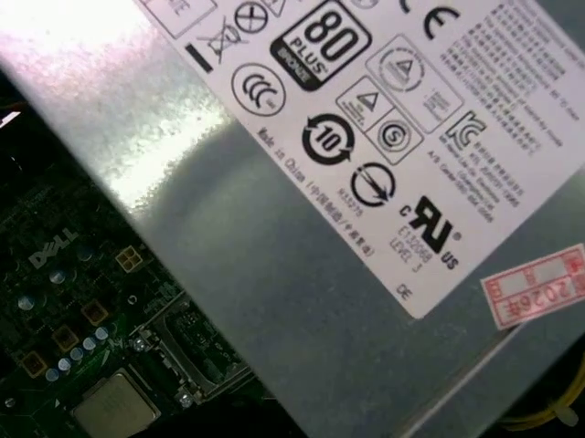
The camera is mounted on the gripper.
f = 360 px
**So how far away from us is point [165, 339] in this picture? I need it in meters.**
Approximately 0.178 m.

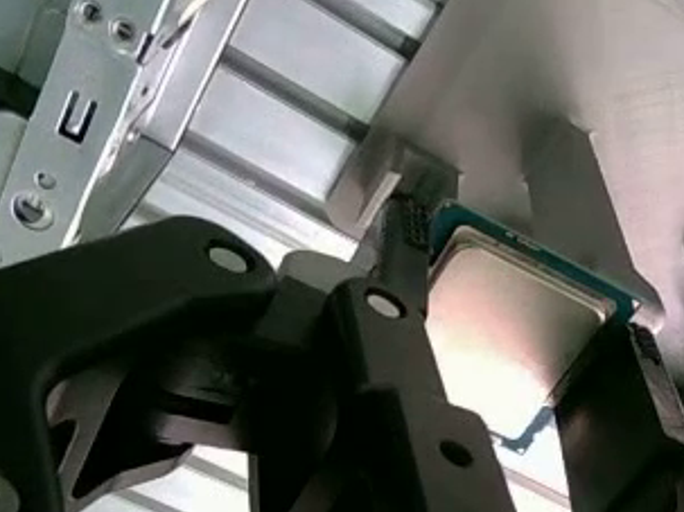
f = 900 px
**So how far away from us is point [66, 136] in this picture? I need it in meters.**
Approximately 0.206 m.

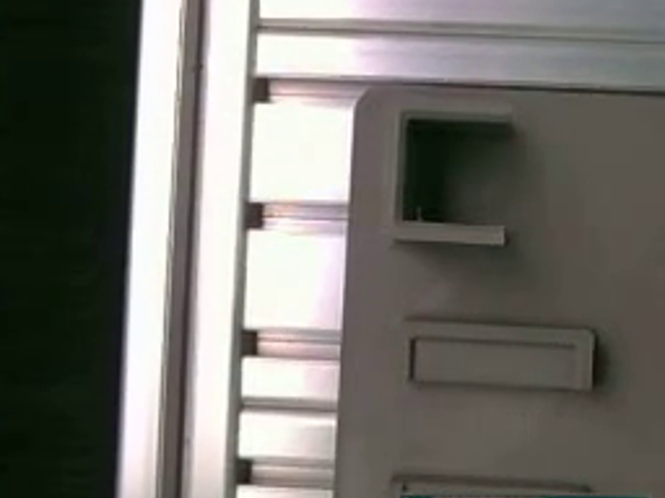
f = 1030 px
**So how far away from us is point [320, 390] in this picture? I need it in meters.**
Approximately 0.326 m.

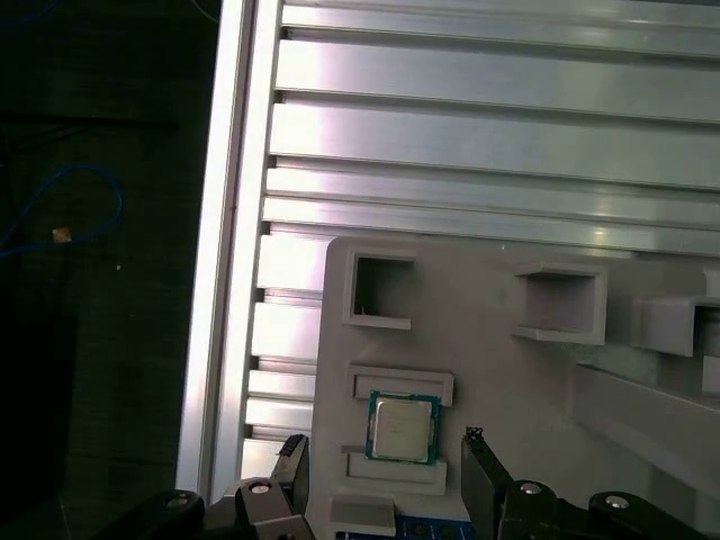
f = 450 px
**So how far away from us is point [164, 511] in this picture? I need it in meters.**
Approximately 0.092 m.

